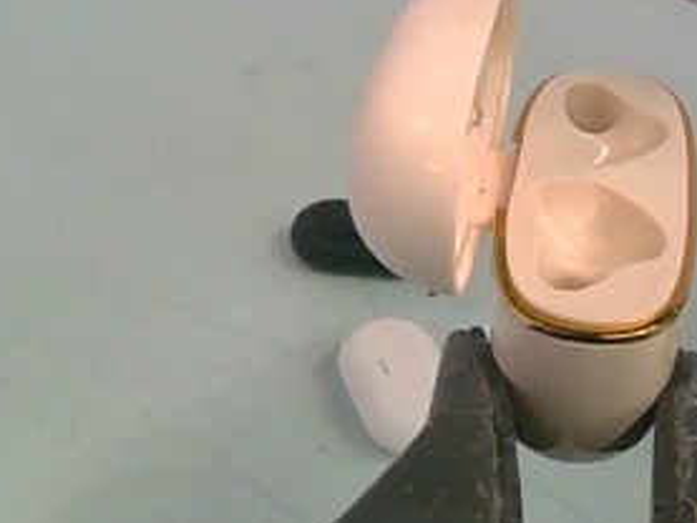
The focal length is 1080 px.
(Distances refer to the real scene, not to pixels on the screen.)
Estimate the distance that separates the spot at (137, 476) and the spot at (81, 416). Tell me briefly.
approx 3.8 cm
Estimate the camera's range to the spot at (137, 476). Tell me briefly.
It's 42.6 cm away.
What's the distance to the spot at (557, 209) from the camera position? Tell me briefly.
It's about 11.5 cm away.
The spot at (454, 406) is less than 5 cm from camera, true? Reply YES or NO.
NO
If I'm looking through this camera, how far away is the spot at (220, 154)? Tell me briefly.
58.5 cm, roughly.
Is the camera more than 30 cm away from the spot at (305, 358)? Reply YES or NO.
YES
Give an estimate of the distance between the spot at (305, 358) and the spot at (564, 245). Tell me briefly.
My estimate is 36.1 cm.
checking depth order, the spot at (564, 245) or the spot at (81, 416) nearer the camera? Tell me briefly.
The spot at (564, 245) is closer.
